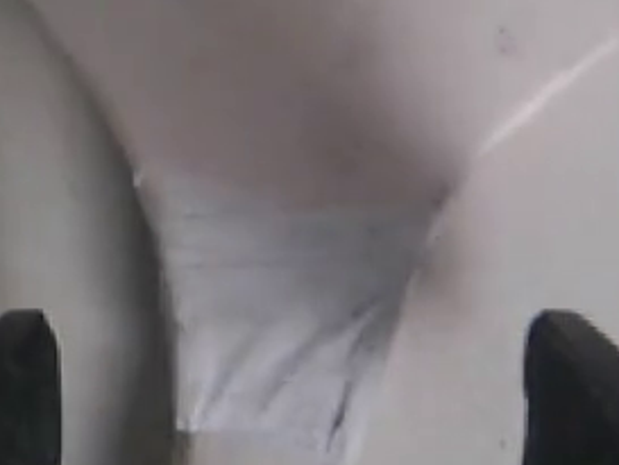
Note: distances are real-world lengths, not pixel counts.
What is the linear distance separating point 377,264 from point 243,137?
2.2 cm

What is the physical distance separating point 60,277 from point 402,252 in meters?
0.043

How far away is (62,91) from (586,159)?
2.58 inches

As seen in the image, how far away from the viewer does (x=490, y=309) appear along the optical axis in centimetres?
14.6

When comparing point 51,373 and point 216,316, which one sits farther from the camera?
point 216,316

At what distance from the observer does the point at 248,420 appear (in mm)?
139

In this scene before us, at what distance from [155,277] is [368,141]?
32 millimetres

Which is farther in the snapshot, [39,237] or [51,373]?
[39,237]

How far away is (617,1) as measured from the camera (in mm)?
134

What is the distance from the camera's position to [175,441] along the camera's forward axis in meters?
0.142

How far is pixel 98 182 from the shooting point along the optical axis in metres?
0.138

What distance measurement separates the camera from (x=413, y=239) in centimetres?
13.8

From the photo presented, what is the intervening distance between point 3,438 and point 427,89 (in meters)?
0.067

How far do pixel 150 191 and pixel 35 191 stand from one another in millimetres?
15

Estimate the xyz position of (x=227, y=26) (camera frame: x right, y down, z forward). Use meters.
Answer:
(-0.010, -0.025, 0.132)

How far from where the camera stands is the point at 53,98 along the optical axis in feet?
0.442

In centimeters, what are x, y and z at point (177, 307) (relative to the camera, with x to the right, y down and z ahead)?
(-1.6, 0.9, 13.5)

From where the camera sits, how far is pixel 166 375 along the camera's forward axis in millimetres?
145

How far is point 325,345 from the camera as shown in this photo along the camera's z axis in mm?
138

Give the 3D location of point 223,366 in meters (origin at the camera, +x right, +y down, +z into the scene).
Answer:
(-0.010, 0.016, 0.137)
